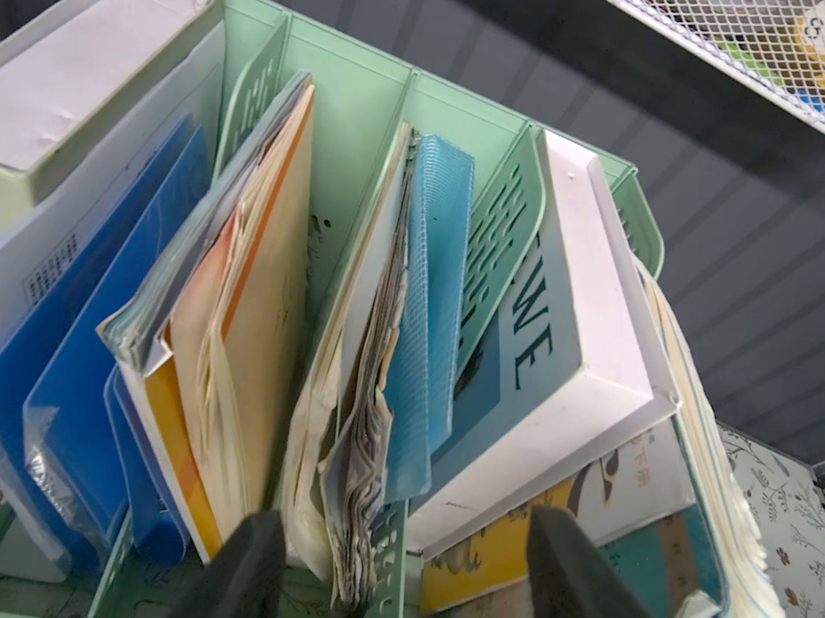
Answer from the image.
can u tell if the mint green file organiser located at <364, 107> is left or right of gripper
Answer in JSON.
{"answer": "left"}
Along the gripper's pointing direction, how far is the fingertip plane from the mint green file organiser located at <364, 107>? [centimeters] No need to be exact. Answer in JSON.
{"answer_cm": 26}
